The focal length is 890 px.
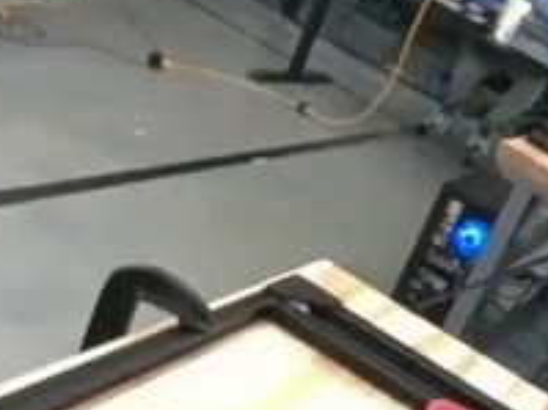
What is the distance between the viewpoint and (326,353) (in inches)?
34.53

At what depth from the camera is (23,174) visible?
302.6cm

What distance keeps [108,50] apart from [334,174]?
3.887 feet

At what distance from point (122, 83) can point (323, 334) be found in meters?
3.338

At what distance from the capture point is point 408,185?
4341 mm

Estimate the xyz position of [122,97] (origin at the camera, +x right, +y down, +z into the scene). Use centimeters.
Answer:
(-58.3, -42.4, 396.0)

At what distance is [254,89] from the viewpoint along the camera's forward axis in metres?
4.784

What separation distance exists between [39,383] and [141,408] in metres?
0.076

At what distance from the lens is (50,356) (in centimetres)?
220.7

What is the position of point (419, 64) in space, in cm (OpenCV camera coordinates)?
(81.2, -77.7, 500.2)

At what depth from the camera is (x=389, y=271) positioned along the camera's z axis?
333.6cm

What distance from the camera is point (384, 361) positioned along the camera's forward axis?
34.47 inches

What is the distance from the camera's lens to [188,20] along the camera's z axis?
17.665 feet

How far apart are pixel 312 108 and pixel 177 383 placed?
4.147m

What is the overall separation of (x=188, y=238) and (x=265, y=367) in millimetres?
2213

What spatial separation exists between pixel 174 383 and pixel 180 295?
0.086 meters

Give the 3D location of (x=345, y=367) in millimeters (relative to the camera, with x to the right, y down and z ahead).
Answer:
(69, 157, 867)

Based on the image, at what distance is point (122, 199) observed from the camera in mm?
3102
